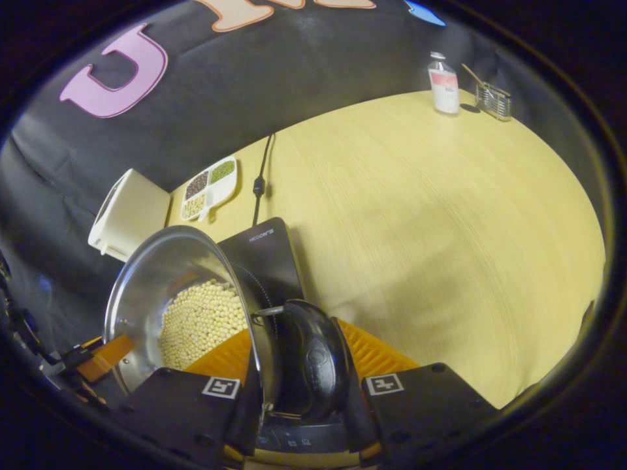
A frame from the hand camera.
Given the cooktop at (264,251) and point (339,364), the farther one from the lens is the cooktop at (264,251).
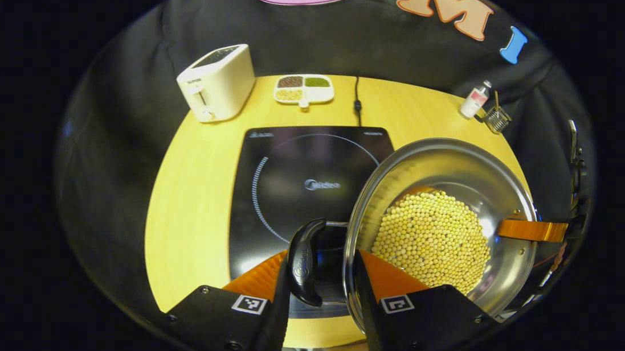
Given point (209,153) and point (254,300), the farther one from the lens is point (209,153).
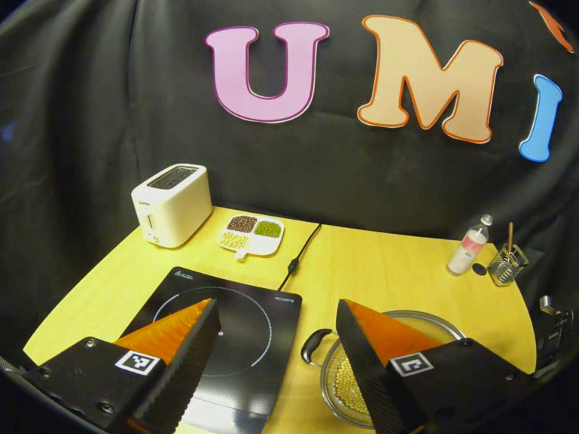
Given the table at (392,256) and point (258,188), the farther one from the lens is point (258,188).
